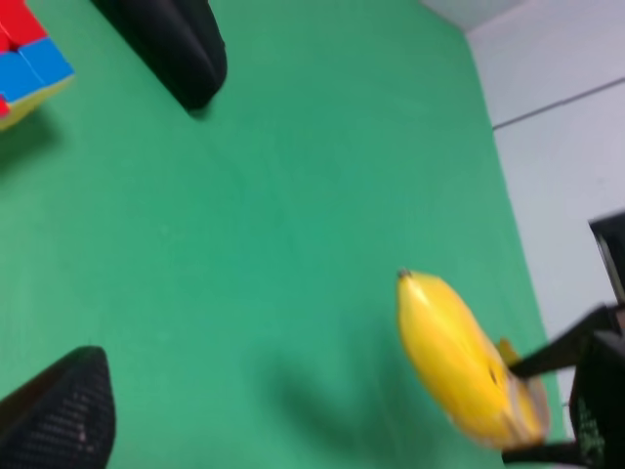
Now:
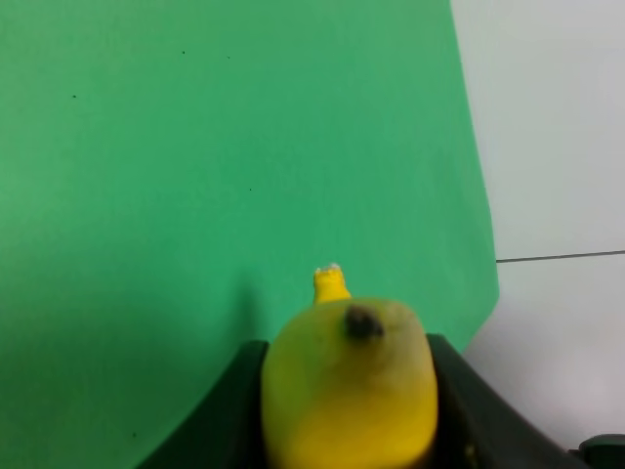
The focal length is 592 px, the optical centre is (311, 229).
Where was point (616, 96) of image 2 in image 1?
out of view
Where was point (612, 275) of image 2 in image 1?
out of view
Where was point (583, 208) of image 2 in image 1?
out of view
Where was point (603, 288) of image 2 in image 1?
out of view
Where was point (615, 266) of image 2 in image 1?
out of view
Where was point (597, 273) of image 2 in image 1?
out of view
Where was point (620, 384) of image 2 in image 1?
out of view
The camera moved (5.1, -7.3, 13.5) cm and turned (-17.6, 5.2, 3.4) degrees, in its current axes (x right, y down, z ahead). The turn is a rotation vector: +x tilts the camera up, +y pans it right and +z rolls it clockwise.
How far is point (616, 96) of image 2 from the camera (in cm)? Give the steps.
Same point in image 1: out of view, so can't triangulate
Depth by eye ≈ 48.8 cm
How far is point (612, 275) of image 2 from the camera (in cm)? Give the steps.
Same point in image 1: out of view, so can't triangulate
Depth by eye ≈ 53.3 cm
